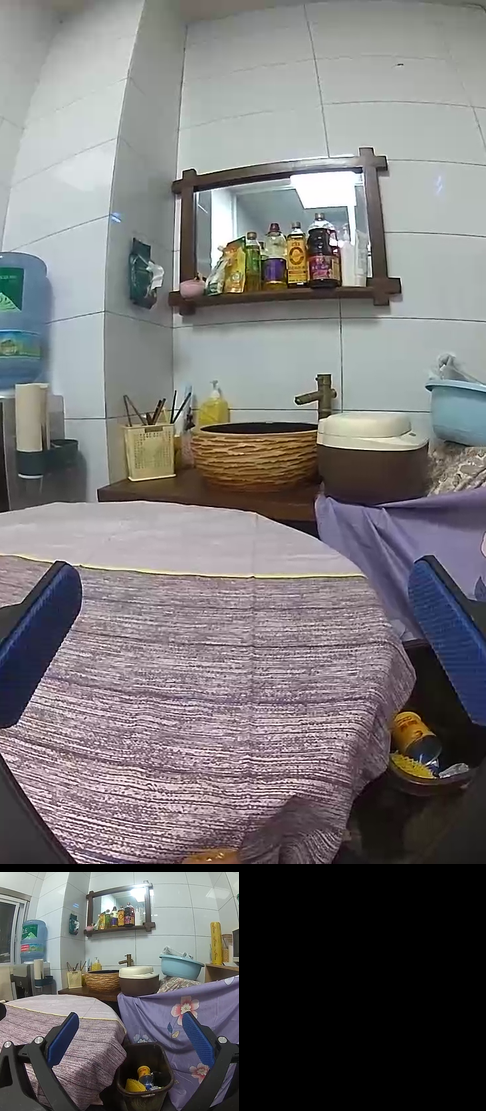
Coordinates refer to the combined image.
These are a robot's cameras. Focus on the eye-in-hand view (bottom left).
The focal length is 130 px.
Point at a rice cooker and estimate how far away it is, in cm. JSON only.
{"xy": [138, 980], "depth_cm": 77.4}
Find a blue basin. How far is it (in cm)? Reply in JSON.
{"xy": [180, 967], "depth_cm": 79.2}
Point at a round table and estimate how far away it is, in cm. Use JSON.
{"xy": [97, 1038], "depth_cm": 37.2}
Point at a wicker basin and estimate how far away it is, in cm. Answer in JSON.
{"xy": [102, 980], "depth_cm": 90.4}
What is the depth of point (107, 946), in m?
1.314
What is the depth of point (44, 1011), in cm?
52.7
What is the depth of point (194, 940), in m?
1.090
